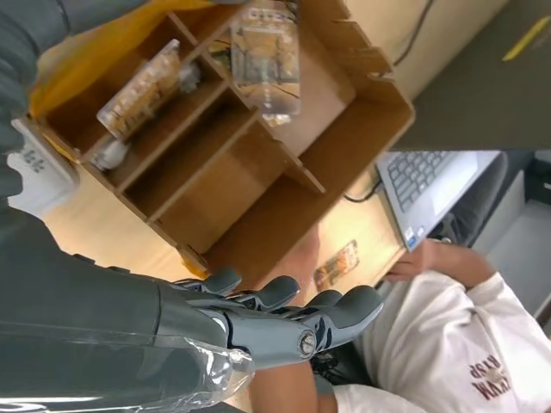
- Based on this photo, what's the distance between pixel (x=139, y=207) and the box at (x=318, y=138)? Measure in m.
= 0.165
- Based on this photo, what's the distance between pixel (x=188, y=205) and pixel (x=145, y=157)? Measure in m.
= 0.064
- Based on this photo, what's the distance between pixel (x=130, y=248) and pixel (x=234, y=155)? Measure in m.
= 0.147
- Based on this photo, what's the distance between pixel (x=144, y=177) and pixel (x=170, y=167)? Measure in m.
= 0.025
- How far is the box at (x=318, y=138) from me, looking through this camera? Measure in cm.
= 32.9
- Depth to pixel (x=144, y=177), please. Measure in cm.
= 26.8
